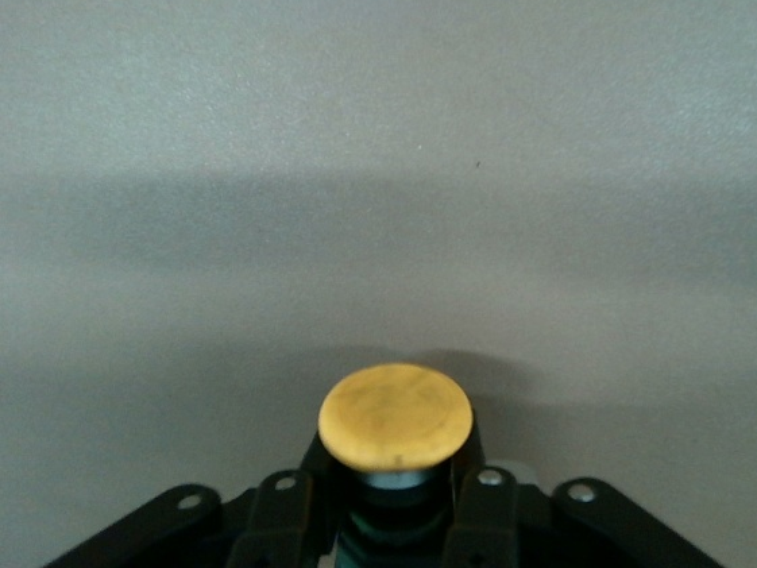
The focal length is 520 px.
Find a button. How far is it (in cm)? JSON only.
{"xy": [397, 416], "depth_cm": 13.3}
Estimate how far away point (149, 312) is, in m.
0.18
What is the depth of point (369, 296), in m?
0.17
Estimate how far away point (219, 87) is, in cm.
16.4
